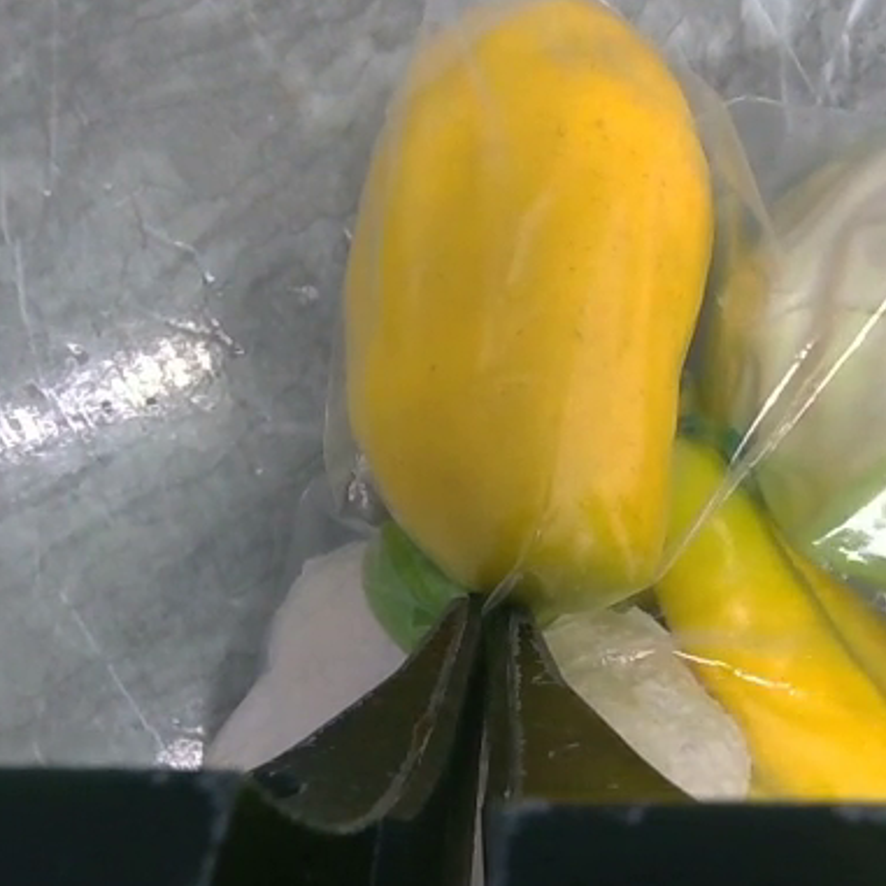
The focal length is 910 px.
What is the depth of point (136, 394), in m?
0.19
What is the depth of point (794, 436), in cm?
21.6
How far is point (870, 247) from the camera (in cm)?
21.9
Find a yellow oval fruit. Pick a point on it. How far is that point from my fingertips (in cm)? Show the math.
Where the fingertips would meet: at (493, 623), depth ≈ 14.9 cm
Yellow oval fruit: at (536, 236), depth ≈ 14.9 cm
Forward = object depth - fingertip depth = 14.9 - 14.9 = 0.0 cm
Right of the fingertips ≈ 0.7 cm
Down from the fingertips ≈ -6.3 cm
Straight-line distance = √(forward² + right² + down²) = √(0.0² + 0.7² + (-6.3)²) = 6.3 cm
